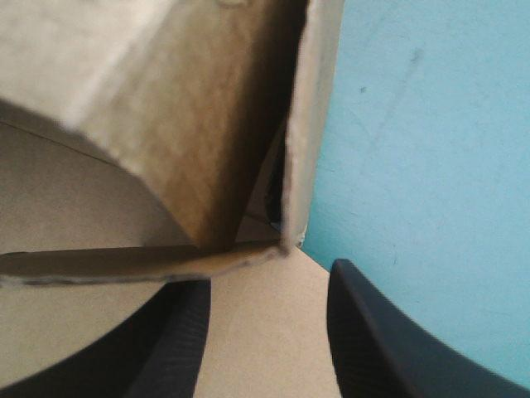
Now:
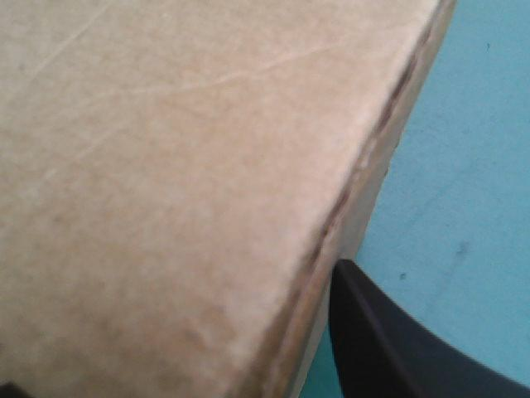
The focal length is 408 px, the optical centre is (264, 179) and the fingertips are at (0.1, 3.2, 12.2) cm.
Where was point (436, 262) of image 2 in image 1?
[392, 72]
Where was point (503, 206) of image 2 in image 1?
[452, 10]
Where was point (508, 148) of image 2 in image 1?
out of view
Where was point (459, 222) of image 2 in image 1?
[412, 32]
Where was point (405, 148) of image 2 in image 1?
out of view
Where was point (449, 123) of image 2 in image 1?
out of view
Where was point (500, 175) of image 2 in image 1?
out of view
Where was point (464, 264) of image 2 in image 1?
[418, 69]
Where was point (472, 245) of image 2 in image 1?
[425, 51]
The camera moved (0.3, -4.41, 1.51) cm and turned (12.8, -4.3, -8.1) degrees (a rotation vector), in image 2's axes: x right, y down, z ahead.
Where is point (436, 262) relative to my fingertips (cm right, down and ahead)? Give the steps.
In image 1: (392, 72)
Lens distortion: small
Corrected for the turn = (392, 72) rotated by (-12.8, 4.3, 8.1) degrees = (430, 185)
Shift in y = 185 - 262 = -77 px
Pixels from centre = 185 - 179 = 6 px
Depth = (focal length * move down - pixels from centre * move ahead) / shift = (408 * (-4.41) - 6 * 1.51) / (-77) = (-1799.28 - 9.06) / (-77) = -1808.34 / (-77) = 23.5 cm
Right of the camera = (x - centre x) * depth / focal length = (436 - 264) * 23.5 / 408 = 9.9 cm
Down from the camera = (y - centre y) * depth / focal length = (262 - 179) * 23.5 / 408 = 4.8 cm
Offset = (right, down, depth) - fingertips = (9.9, 4.8, 23.5) - (0.1, 3.2, 12.2) = (9.8, 1.6, 11.3) cm
If I closed now, would that point be between the fingertips? no
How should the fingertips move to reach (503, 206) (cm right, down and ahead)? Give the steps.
In image 1: (452, 10)
Lens distortion: small
Corrected for the turn = (452, 10) rotated by (-12.8, 4.3, 8.1) degrees = (494, 134)
Shift in y = 134 - 206 = -72 px
Pixels from centre = 134 - 179 = -45 px
Depth = (focal length * move down - pixels from centre * move ahead) / shift = (408 * (-4.41) - (-45) * 1.51) / (-72) = (-1799.28 - (-67.95)) / (-72) = -1731.33 / (-72) = 24.0 cm
Right of the camera ~ 13.9 cm
Down from the camera ~ 1.6 cm
Offset = (right, down, depth) - fingertips = (13.9, 1.6, 24.0) - (0.1, 3.2, 12.2) = (13.8, -1.6, 11.8) cm
If I closed now, would that point be between the fingertips? no
